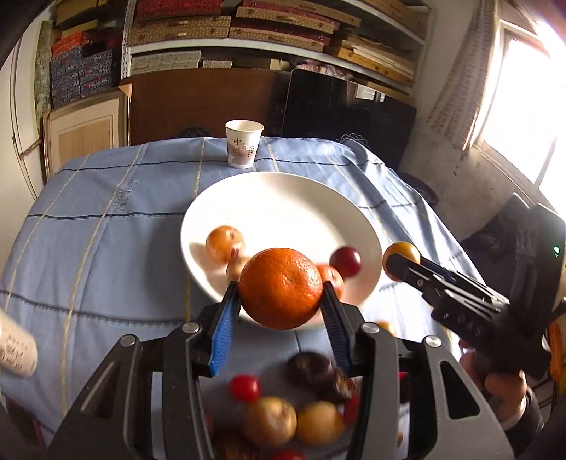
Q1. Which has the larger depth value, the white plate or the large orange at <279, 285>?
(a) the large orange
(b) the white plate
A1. b

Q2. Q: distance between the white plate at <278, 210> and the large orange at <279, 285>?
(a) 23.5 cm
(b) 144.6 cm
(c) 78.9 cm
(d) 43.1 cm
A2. a

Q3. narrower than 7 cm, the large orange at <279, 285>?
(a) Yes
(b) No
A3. a

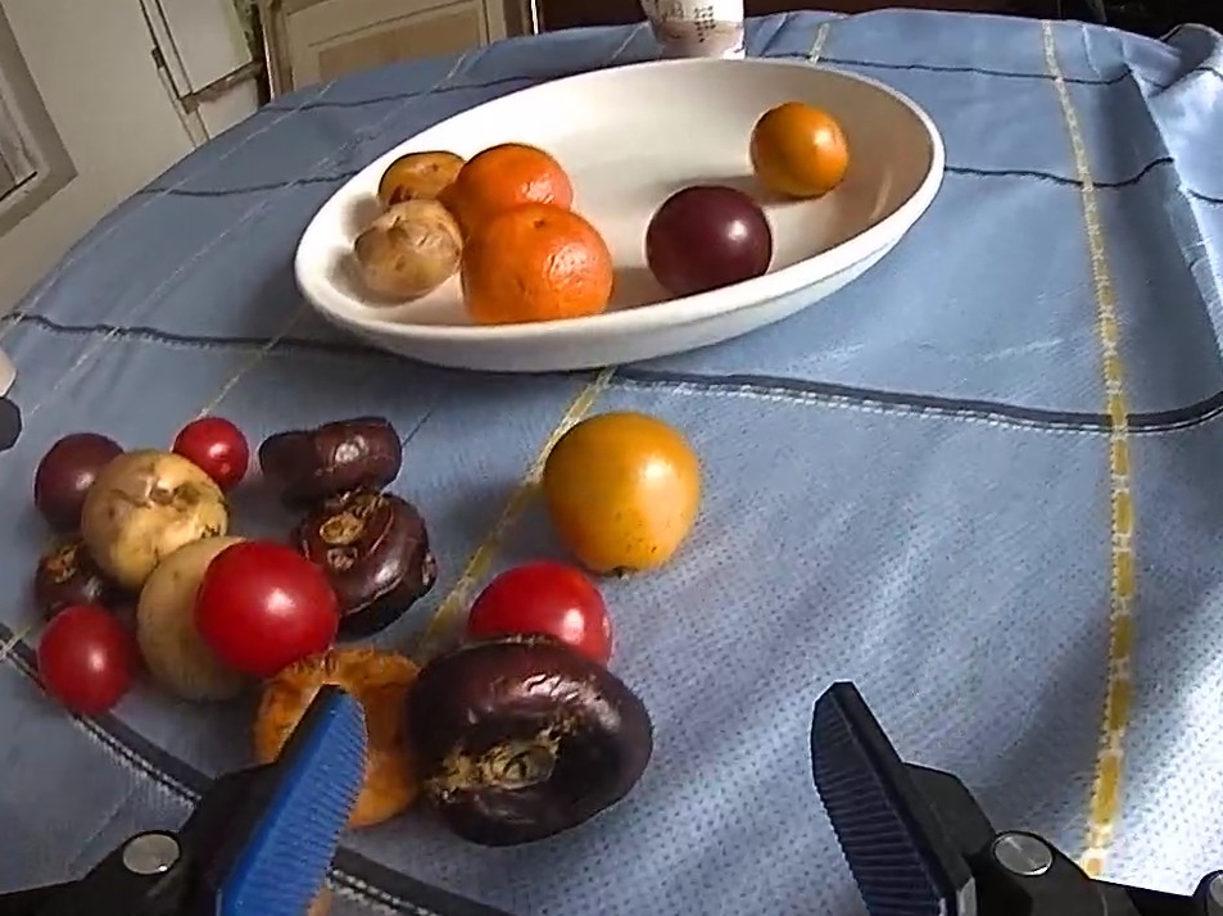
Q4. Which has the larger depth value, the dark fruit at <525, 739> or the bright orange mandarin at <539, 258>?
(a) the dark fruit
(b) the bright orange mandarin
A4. b

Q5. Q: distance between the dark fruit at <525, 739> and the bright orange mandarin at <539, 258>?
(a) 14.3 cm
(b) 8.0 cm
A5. a

